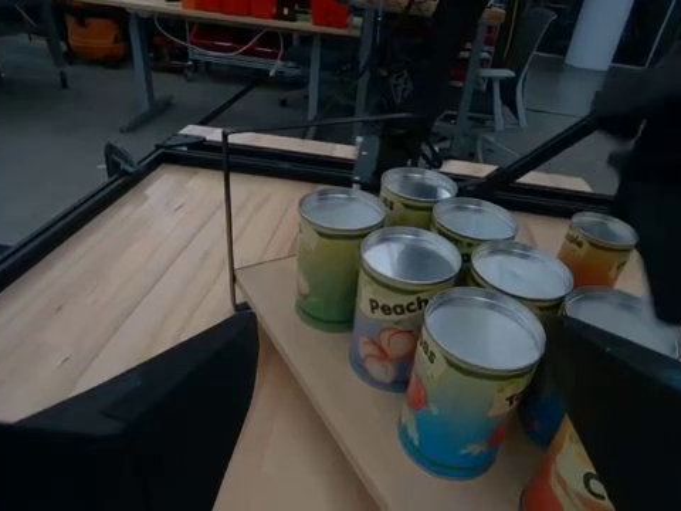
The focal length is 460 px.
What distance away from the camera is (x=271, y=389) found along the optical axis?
14.77 inches

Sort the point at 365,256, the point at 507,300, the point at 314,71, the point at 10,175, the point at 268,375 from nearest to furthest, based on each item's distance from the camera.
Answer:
1. the point at 507,300
2. the point at 365,256
3. the point at 268,375
4. the point at 10,175
5. the point at 314,71

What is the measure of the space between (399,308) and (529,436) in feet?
0.422

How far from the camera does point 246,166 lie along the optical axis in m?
0.737

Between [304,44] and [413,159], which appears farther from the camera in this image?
[304,44]

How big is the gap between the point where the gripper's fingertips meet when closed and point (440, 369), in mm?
148

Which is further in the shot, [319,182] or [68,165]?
[68,165]

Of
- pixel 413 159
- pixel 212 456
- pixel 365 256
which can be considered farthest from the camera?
pixel 413 159

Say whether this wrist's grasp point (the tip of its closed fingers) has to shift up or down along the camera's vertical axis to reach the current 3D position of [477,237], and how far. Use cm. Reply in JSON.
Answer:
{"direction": "up", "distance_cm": 3.3}

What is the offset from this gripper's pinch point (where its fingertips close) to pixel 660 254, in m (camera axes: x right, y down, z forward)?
(0.126, -0.020, 0.087)

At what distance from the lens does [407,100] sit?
60.9 cm

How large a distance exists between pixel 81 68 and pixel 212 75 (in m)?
1.170

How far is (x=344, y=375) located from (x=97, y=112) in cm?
384.0

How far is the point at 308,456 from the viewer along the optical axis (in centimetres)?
32.8

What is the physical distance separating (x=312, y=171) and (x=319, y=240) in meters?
0.406

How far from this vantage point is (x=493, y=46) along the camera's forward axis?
3.099 m

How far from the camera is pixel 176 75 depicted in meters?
4.564

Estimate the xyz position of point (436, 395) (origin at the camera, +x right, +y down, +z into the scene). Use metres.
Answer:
(0.054, 0.079, 0.255)

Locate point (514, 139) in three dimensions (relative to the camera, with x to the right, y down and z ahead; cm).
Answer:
(125.7, -83.5, 323.4)

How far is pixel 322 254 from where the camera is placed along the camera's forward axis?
1.133ft

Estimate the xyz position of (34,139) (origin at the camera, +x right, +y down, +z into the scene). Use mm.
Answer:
(-1929, -732, 3028)

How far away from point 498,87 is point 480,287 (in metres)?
3.041

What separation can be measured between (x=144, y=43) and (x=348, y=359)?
12.048ft

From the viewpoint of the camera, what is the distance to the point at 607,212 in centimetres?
69.7

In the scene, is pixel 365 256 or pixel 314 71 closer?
pixel 365 256

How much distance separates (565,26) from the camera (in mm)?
4882

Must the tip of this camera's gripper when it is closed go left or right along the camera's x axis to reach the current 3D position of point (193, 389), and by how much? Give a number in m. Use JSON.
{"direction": "left", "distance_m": 0.041}
